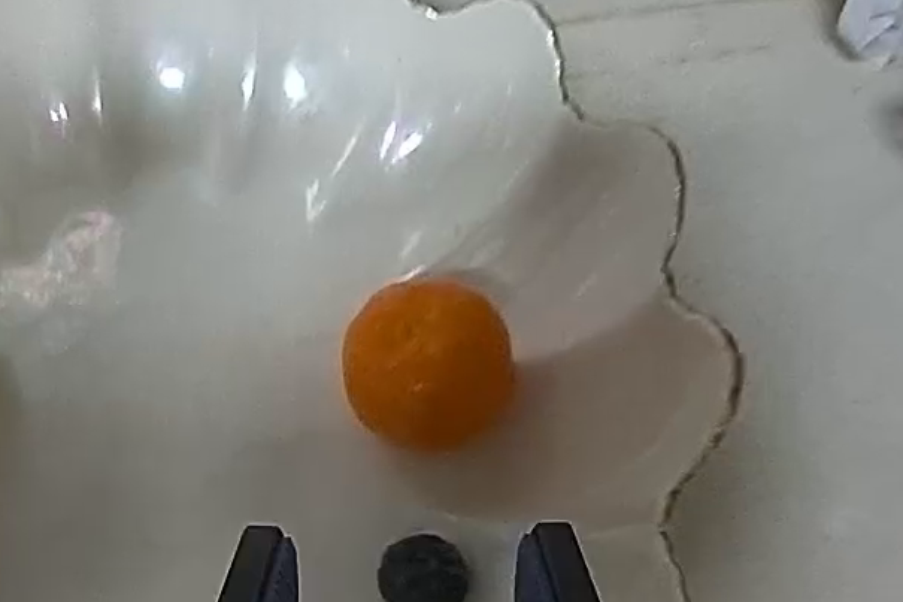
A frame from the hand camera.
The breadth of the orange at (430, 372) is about 4.4cm.
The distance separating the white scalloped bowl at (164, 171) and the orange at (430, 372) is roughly 12.5cm.
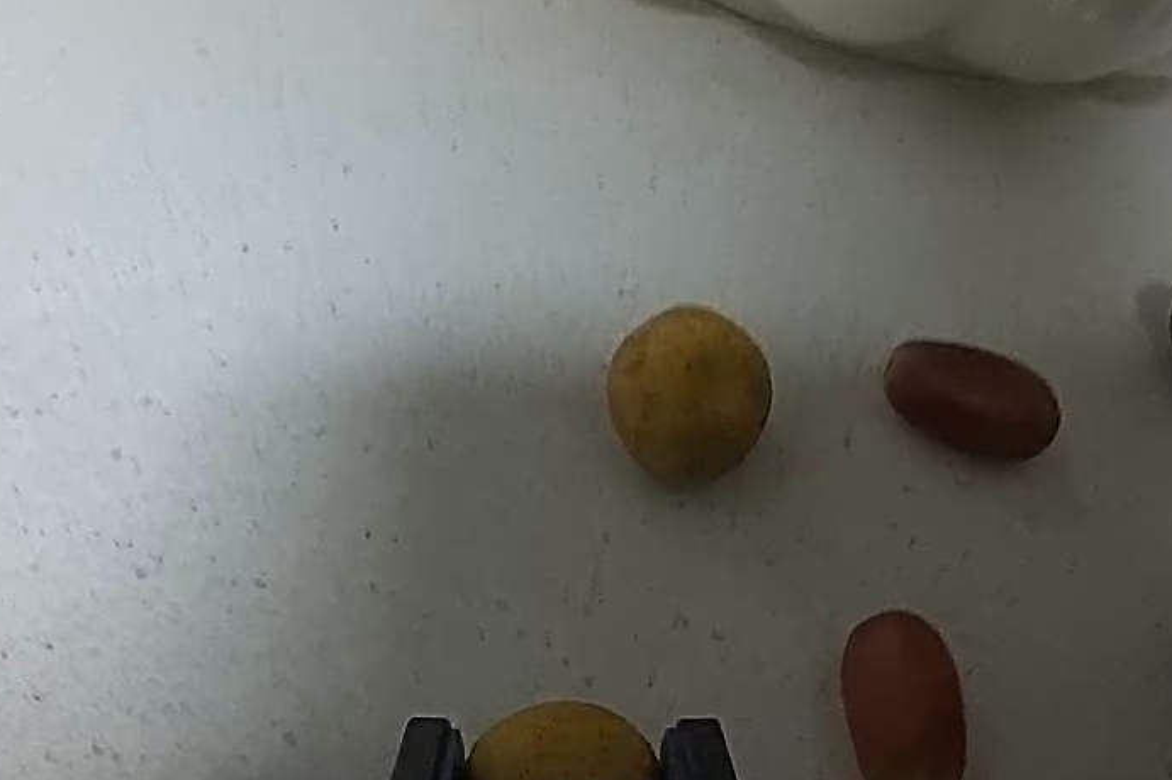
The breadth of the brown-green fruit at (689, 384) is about 2.6cm.
